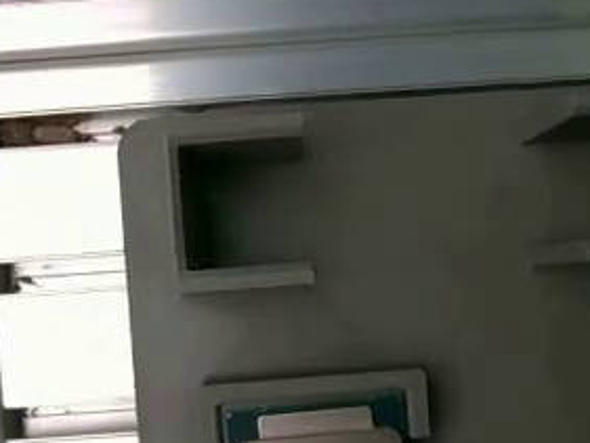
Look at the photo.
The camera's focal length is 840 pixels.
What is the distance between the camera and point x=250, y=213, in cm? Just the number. 22.3
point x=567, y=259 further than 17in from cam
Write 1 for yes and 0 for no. 0
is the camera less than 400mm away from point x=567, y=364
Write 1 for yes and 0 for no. 1
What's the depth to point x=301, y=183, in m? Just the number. 0.224
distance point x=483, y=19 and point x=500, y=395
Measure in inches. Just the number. 4.1
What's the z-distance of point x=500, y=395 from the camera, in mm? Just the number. 221
